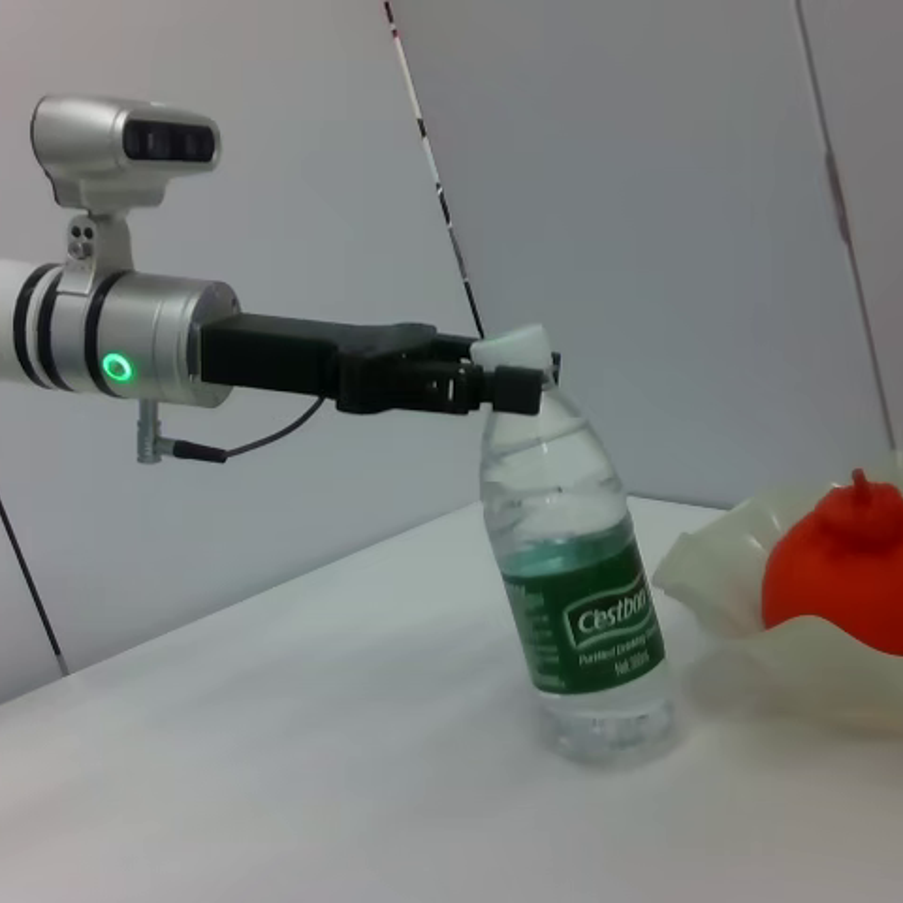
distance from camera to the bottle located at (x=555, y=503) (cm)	45.0
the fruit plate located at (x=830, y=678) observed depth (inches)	17.2
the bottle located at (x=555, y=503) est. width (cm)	5.5
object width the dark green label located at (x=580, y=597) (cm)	5.5
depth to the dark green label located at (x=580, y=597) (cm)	45.2
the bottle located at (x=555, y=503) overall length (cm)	18.3
